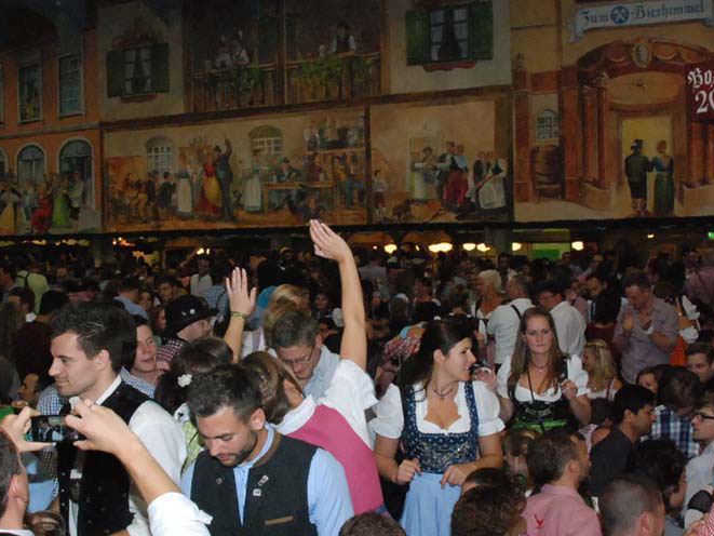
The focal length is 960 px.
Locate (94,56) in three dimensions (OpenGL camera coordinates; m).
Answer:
(-6.20, 4.98, -22.51)

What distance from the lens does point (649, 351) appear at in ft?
24.9

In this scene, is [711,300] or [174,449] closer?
[174,449]

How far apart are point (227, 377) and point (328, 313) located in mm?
6412

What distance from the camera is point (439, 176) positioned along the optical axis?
1903 centimetres

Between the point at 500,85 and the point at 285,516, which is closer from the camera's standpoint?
the point at 285,516

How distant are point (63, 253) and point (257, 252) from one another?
15.7 ft

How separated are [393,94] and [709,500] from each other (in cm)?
1587

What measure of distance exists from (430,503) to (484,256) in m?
14.1

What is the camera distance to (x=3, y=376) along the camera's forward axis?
17.9 feet

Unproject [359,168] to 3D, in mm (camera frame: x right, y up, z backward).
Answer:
(37, 2048, -19746)

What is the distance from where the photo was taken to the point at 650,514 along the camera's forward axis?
10.5 feet

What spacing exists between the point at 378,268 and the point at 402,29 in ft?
24.0

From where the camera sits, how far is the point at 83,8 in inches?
872

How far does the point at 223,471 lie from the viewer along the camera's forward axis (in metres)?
3.18

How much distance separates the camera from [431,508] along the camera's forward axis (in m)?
4.30

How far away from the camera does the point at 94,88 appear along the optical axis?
22.6m

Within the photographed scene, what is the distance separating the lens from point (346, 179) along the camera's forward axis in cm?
1987

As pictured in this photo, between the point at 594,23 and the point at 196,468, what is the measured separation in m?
15.9

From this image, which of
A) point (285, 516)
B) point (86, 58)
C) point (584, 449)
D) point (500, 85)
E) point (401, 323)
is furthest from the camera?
point (86, 58)

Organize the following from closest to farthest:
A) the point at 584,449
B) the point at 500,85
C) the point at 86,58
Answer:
1. the point at 584,449
2. the point at 500,85
3. the point at 86,58

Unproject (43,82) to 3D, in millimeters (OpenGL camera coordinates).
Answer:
(-7644, 4517, -23220)

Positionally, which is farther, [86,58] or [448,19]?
[86,58]
